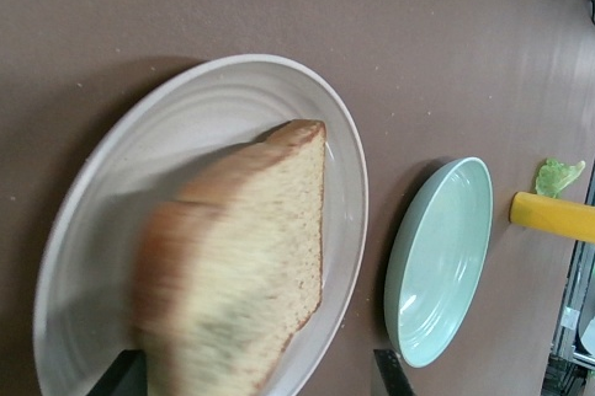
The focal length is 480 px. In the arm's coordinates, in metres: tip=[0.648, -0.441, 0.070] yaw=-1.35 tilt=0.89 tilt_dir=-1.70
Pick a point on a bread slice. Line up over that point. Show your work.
Bread slice: at (227, 283)
Where the gripper would land: (216, 341)
Error right in the image ~ 0.011 m
Error up in the image ~ 0.018 m
Image right, in the arm's axes = (cos(yaw), sin(yaw)) = (cos(-1.35), sin(-1.35)) = (0.219, -0.976)
Image up, in the arm's axes = (-sin(yaw), cos(yaw)) = (0.976, 0.219)
Move = error right * image right + error up * image up = 0.011 * (0.219, -0.976) + 0.018 * (0.976, 0.219) = (0.020, -0.007) m
Target = tip + move = (0.648, -0.441) + (0.020, -0.007) = (0.668, -0.448) m
Length of the move = sqrt(0.020**2 + (-0.007)**2) = 0.021 m
Lined up before moving (within 0.02 m)? 0.021 >= 0.02, so no
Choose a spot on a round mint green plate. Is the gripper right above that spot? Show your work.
Round mint green plate: at (437, 256)
Where the gripper would land: (216, 341)
Error right in the image ~ 0.324 m
Error up in the image ~ -0.120 m, ignoring height (the point only appears above the landing spot because of the viewpoint)
Image right, in the arm's axes = (cos(yaw), sin(yaw)) = (cos(-1.35), sin(-1.35)) = (0.219, -0.976)
Image up, in the arm's axes = (-sin(yaw), cos(yaw)) = (0.976, 0.219)
Move = error right * image right + error up * image up = 0.324 * (0.219, -0.976) + (-0.120) * (0.976, 0.219) = (-0.046, -0.343) m
Target = tip + move = (0.648, -0.441) + (-0.046, -0.343) = (0.602, -0.784) m
Length of the move = sqrt((-0.046)**2 + (-0.343)**2) = 0.346 m
Lined up (within 0.02 m)? 0.346 >= 0.02, so no
